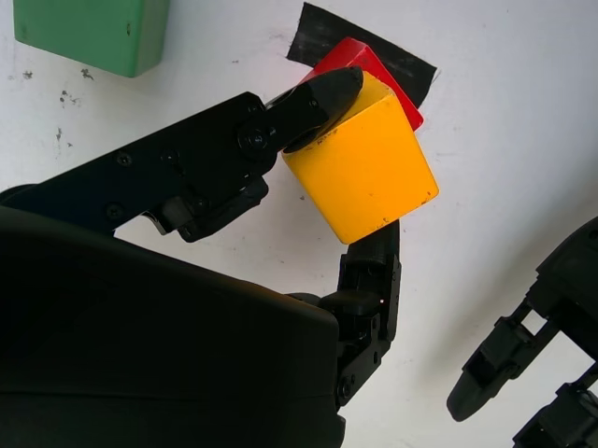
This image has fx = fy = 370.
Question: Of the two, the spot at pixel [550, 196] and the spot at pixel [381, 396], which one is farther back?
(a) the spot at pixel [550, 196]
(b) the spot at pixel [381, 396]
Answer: b

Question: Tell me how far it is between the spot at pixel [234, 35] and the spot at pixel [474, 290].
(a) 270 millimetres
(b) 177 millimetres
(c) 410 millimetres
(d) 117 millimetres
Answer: a

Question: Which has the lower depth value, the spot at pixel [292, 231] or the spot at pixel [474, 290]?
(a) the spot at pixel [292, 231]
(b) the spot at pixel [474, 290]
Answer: a

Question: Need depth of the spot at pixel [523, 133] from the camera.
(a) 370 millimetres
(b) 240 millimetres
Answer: b

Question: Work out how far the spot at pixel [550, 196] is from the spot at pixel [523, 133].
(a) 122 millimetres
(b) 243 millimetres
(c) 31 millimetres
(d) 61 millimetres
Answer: d

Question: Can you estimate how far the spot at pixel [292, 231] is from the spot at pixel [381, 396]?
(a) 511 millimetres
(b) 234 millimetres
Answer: b

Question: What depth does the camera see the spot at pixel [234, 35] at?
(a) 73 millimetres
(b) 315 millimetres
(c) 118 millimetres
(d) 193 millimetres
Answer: d

